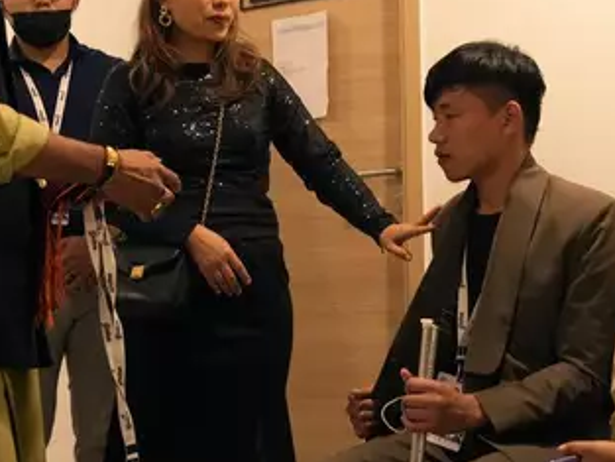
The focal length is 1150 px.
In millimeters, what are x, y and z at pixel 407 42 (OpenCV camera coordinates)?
(252, -476, 2901)

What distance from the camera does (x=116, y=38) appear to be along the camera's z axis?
3.42 meters

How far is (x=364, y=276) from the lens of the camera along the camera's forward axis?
3014 mm

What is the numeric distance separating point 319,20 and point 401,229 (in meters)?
1.01

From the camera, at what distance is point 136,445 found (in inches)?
79.5

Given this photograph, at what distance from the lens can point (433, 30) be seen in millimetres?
2873

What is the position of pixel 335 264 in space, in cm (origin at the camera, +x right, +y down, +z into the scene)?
(7, 9, 306)

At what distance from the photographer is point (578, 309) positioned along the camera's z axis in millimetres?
2076

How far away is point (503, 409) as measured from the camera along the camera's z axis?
2000 mm

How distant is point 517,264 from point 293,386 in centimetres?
112

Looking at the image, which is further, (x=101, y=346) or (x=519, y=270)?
(x=101, y=346)

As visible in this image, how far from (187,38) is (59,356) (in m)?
0.90

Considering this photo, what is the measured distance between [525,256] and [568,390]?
26 centimetres

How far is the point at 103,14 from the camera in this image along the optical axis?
3.45 m

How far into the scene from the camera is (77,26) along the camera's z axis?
11.5ft

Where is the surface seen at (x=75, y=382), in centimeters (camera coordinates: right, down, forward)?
(-55, 36, 274)

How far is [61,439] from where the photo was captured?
340 centimetres

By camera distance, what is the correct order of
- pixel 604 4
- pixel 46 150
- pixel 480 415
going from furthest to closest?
pixel 604 4 > pixel 480 415 > pixel 46 150

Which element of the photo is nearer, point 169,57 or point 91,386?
point 169,57

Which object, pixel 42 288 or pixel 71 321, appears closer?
pixel 42 288

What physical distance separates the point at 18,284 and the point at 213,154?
754mm

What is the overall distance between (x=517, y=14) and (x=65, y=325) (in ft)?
4.28

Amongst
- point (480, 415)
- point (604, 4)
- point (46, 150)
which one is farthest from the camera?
point (604, 4)
